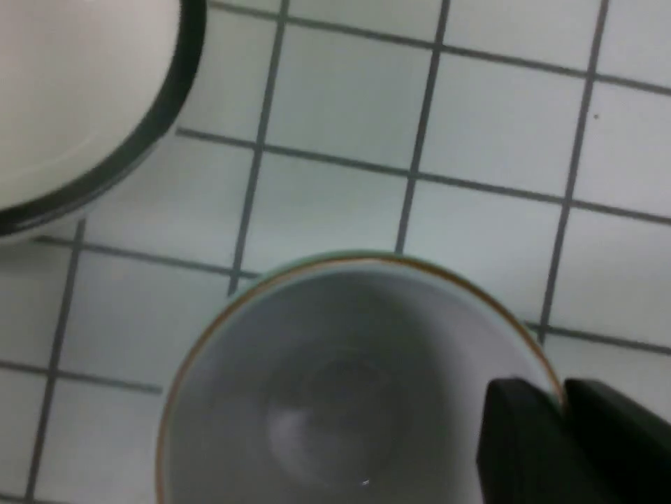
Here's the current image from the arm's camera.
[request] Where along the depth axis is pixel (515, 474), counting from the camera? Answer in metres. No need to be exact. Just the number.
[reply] 0.09
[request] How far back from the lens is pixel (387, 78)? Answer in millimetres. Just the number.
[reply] 188
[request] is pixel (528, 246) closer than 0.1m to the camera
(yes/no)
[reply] no
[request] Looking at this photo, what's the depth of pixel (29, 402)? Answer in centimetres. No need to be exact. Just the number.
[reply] 18
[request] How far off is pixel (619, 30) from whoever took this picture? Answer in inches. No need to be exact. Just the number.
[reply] 8
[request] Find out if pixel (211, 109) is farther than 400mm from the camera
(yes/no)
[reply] no
